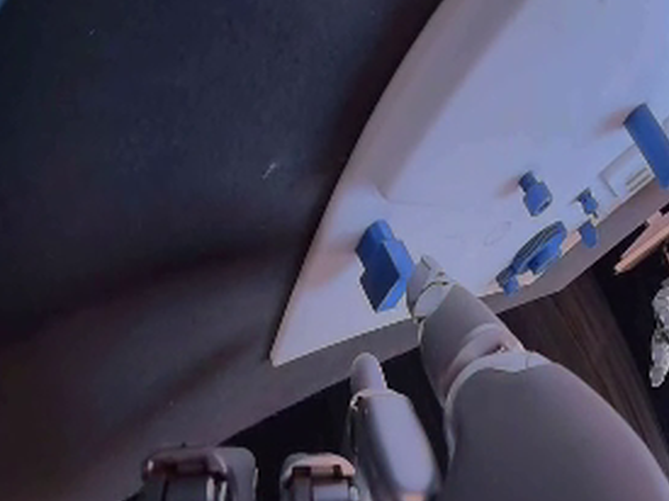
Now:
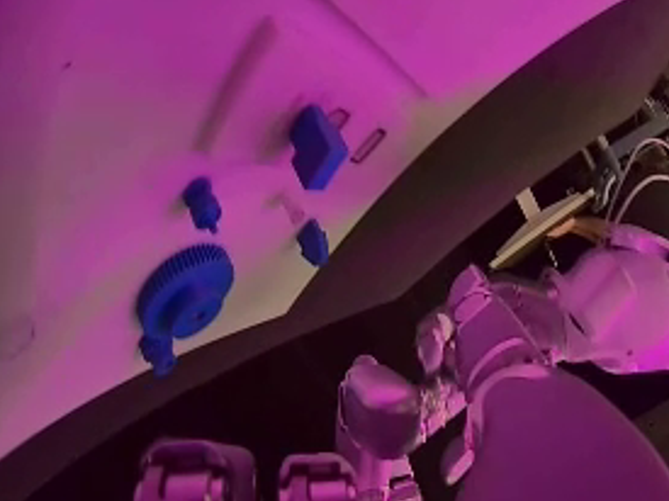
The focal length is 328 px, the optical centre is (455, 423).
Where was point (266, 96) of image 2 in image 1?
[634, 161]
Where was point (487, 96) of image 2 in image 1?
out of view
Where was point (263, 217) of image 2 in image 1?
[580, 213]
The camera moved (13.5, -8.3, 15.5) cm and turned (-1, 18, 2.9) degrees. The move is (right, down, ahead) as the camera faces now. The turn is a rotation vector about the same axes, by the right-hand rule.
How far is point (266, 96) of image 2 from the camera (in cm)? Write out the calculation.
In image 1: (634, 161)
Lens distortion: too large to triangulate
Depth ≈ 8.6 cm
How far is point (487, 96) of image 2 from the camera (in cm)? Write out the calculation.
In image 1: out of view, so can't triangulate
Depth ≈ 19.5 cm
